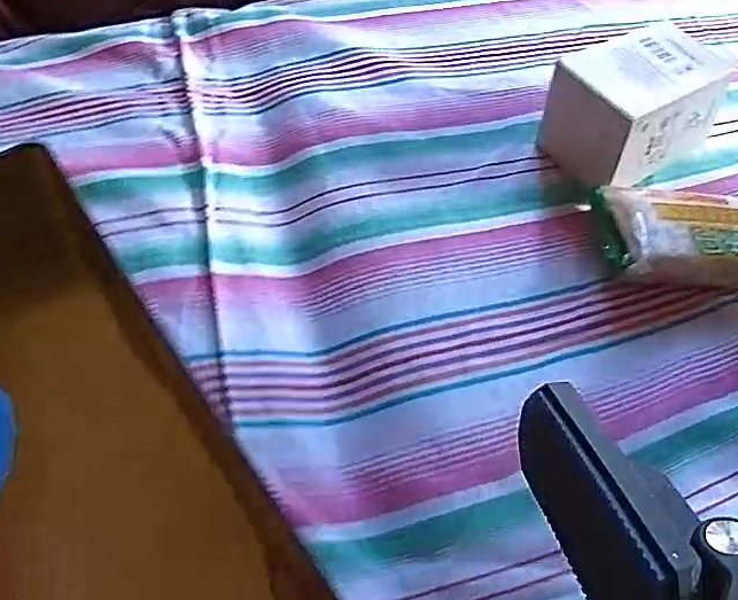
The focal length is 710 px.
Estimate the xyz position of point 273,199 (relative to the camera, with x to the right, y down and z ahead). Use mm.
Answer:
(-44, -46, 321)

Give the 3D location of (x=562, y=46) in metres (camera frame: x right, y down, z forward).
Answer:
(0.122, -0.149, 0.399)

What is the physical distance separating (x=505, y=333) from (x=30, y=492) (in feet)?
0.610

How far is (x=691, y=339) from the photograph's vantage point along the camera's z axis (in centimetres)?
27.6

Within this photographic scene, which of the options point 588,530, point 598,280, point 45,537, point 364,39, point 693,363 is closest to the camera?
point 588,530

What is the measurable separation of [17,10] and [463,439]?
0.440 metres

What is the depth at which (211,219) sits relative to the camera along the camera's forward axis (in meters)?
0.300

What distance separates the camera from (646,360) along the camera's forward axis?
269 mm

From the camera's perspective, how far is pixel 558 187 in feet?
1.066

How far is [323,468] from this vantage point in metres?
0.243

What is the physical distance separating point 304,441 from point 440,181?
0.139m

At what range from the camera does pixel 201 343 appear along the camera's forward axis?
26.3cm

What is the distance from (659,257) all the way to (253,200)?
18.2cm

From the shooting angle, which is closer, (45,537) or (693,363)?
(45,537)

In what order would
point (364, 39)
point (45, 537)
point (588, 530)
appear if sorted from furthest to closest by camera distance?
point (364, 39), point (45, 537), point (588, 530)

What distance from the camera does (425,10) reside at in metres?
0.413

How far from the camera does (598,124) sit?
0.301 metres

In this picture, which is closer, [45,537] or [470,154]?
[45,537]

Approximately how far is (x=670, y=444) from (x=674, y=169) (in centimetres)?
15.9

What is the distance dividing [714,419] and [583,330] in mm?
66

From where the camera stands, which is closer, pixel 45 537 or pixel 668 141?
pixel 45 537

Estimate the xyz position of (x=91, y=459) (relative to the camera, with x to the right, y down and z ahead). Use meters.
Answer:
(-0.096, 0.059, 0.234)

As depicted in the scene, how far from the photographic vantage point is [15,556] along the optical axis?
0.687 ft
